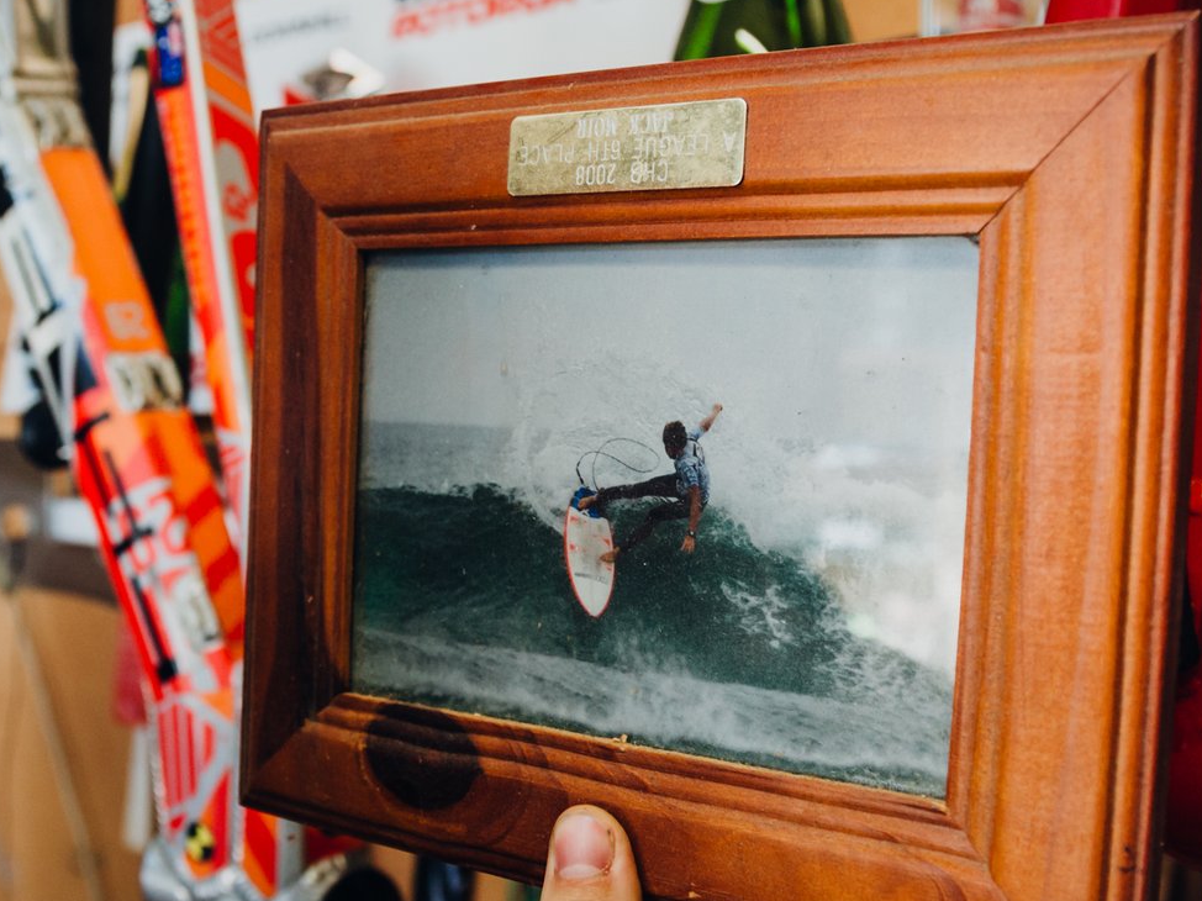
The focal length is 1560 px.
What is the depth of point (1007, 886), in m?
0.379
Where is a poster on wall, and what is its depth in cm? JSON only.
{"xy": [475, 3], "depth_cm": 95.2}
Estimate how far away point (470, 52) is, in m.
0.954
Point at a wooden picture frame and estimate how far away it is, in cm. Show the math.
Location: (1032, 498)
Opposite edges: (264, 306), (1175, 633)
Size in the image = sqrt((1175 - 264)^2 + (633 - 306)^2) = 968 px
Physical size ≈ 23.9 cm
Distance = focal length * physical size / size in the image = 1560 * 23.9 / 968 = 38.5 cm
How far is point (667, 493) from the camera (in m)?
0.418
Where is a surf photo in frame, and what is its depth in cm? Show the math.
Location: (746, 491)
Opposite edges: (262, 335), (1172, 626)
Size in the image = sqrt((1172 - 262)^2 + (626 - 335)^2) = 955 px
Physical size ≈ 24.9 cm
Distance = focal length * physical size / size in the image = 1560 * 24.9 / 955 = 40.7 cm
